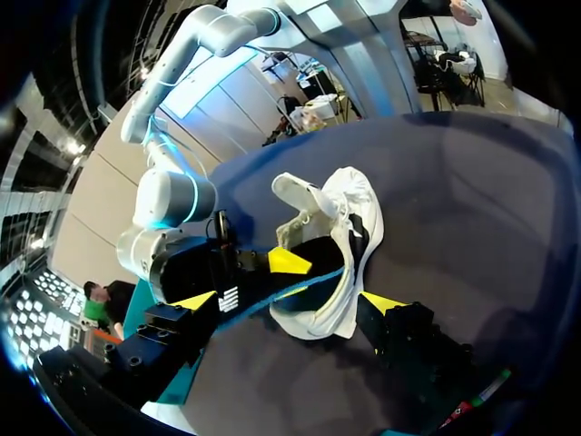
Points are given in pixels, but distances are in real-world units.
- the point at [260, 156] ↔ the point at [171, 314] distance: 0.72 meters
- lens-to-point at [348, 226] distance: 0.23 meters
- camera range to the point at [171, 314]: 0.06 meters
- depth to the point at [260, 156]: 0.71 meters
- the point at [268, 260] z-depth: 0.18 meters
